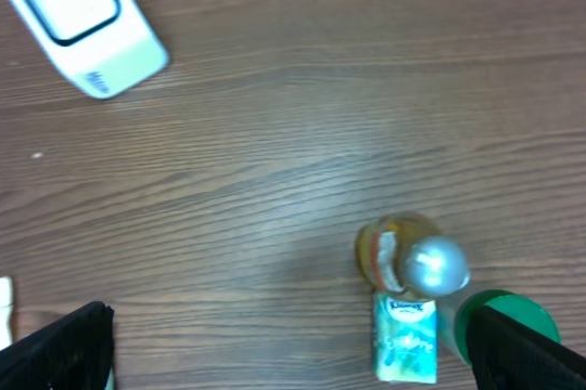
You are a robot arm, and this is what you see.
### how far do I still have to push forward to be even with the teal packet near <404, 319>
about 16.0 cm

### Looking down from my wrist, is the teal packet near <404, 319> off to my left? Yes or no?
no

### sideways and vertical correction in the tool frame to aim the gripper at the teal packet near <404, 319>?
9.1 cm to the right / 15.4 cm down

